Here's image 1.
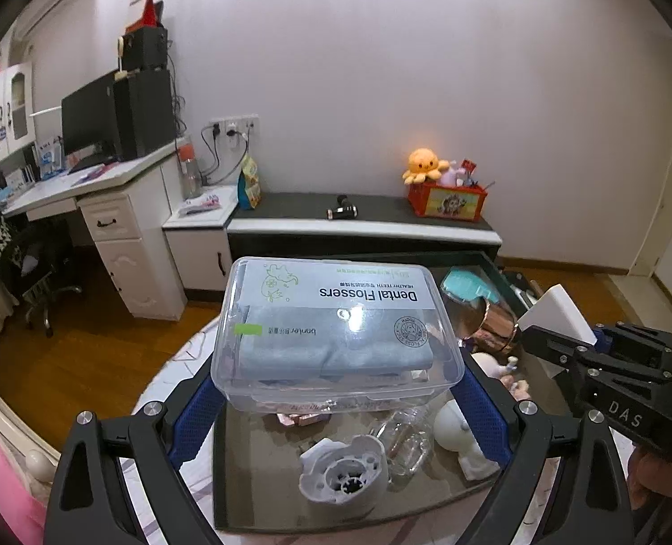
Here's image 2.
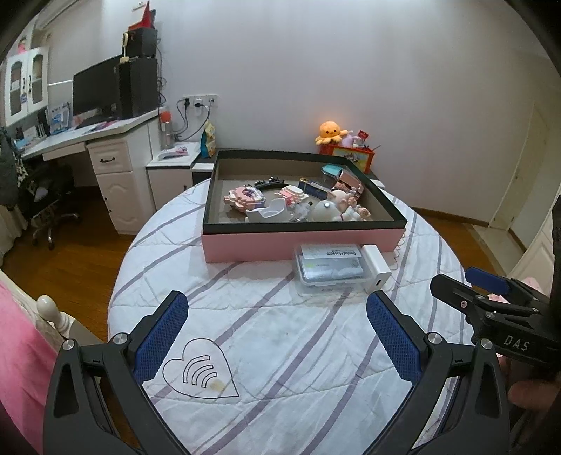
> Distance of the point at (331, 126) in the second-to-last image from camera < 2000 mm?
yes
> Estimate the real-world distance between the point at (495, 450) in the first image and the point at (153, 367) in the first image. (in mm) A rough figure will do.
It comes to 1236 mm.
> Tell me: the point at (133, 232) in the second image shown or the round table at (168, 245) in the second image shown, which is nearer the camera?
Going with the round table at (168, 245) in the second image shown.
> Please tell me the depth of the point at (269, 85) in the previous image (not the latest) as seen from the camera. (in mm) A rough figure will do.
The point at (269, 85) in the previous image (not the latest) sits about 980 mm away.
